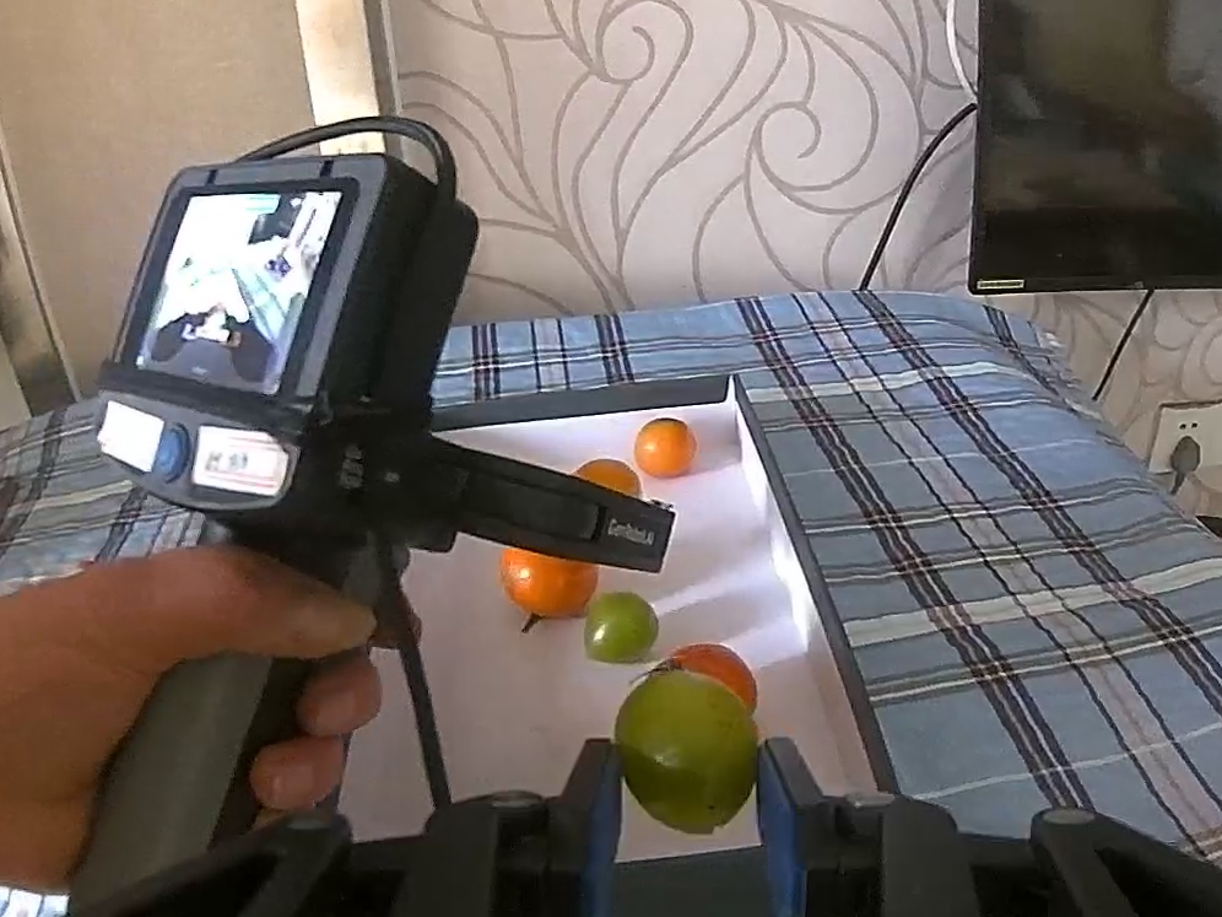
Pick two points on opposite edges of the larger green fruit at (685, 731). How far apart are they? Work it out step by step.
True span: about 2.6 cm
Endpoints: (685, 672), (685, 831)
Span in the image = 831 - 672 = 159 px
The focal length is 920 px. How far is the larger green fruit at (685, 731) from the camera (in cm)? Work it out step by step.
Depth = focal length * true span / span in the image = 920 * 2.6 / 159 = 15.0 cm
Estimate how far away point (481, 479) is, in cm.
20.4
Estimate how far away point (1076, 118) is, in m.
0.630
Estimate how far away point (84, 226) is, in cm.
60.2
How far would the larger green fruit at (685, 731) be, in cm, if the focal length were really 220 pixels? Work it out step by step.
Depth = focal length * true span / span in the image = 220 * 2.6 / 159 = 3.6 cm
